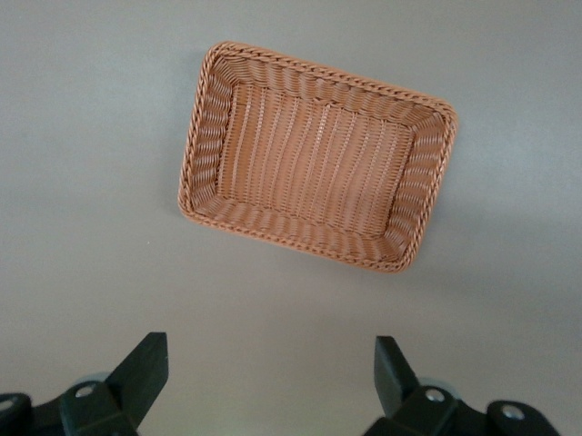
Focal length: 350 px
[INFO] lateral and vertical end effector move to the brown basket seen at (318, 159): 4.7 centimetres right, 12.4 centimetres up
[INFO] TCP approach offset of the brown basket seen at (318, 159): 37.9 centimetres
